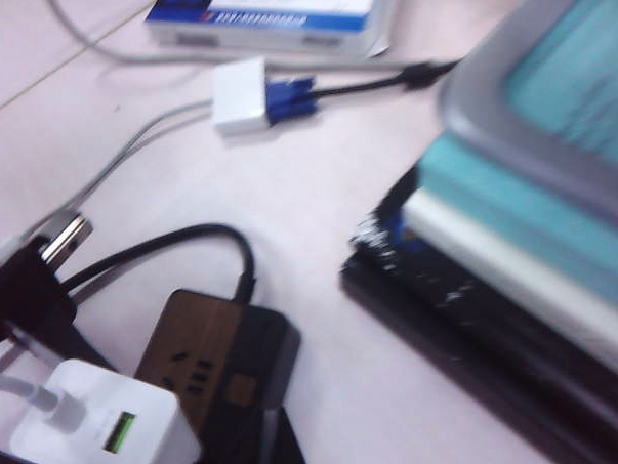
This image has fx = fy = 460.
Guess how far the spot at pixel (550,424) is from the lens. Answer in metres. Leave out the unit.
=> 0.200
What's the distance from my viewpoint to the spot at pixel (336,212) (metres)? Leave out the unit.
=> 0.303
From where this photo was taken, how far away is the spot at pixel (579,182) (metres)? Leave out the unit.
=> 0.168
quick check: the spot at pixel (155,427) or the spot at pixel (420,106) closer to cam?
=> spot at pixel (155,427)
